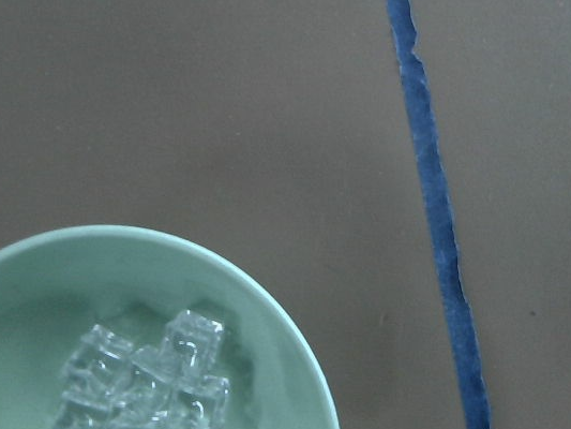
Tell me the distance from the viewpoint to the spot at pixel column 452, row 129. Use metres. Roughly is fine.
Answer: It's roughly 0.19 metres from the lens.
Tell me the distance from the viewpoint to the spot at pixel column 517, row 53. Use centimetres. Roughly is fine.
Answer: The camera is 19 centimetres from the spot at pixel column 517, row 53.
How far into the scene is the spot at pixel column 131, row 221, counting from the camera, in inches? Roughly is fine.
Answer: It's roughly 8 inches from the lens.
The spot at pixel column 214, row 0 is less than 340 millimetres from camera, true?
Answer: yes
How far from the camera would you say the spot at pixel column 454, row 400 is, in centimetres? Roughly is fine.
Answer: Somewhere near 19 centimetres.
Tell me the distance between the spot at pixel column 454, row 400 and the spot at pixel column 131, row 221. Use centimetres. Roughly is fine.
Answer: Close to 14 centimetres.
